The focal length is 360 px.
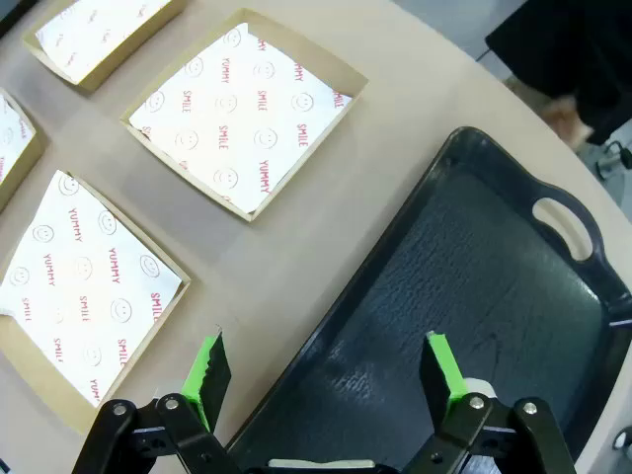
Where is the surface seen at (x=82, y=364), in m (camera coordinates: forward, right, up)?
(0.220, -0.177, -0.089)

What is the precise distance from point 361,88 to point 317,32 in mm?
81

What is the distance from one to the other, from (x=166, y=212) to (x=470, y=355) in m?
0.26

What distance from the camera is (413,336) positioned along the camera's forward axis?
251mm

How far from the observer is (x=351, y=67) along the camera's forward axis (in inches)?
10.29

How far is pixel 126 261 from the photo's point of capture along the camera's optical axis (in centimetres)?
23.1

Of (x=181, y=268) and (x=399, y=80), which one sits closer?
(x=181, y=268)

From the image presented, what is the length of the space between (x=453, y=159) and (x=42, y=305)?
13.91 inches

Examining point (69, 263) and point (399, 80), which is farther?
point (399, 80)

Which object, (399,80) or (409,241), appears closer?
(409,241)

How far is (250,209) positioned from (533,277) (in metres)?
0.24

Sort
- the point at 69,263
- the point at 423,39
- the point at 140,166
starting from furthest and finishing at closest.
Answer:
the point at 423,39 > the point at 140,166 > the point at 69,263

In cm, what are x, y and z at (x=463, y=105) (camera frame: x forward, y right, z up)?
(29.8, 13.7, 13.2)

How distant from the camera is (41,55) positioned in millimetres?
243

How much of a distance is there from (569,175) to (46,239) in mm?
477

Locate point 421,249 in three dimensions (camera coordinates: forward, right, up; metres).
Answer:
(0.263, 0.079, -0.002)

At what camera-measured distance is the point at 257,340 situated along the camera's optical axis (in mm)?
242

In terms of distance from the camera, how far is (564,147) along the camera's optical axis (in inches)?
12.26

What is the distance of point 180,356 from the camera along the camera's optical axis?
23.2 centimetres

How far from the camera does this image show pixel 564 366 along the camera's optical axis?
26.6 cm

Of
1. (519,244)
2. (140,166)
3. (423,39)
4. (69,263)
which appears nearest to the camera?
(69,263)

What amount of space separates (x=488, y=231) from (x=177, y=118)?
0.27m

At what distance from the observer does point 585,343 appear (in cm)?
27.4
